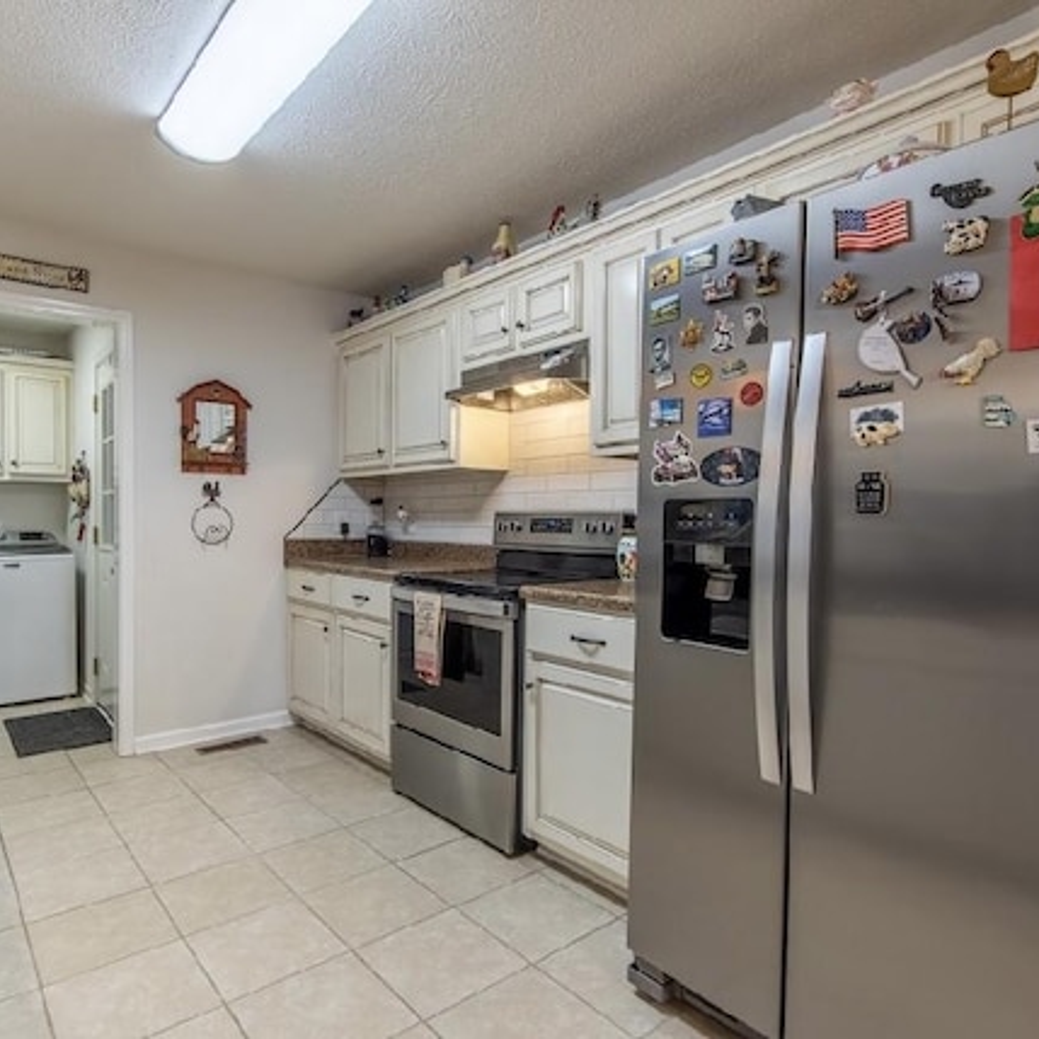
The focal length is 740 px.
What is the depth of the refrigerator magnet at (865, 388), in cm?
137.4
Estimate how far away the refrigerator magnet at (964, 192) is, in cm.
125.6
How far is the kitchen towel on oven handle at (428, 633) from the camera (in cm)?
281.0
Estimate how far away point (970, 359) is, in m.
1.236
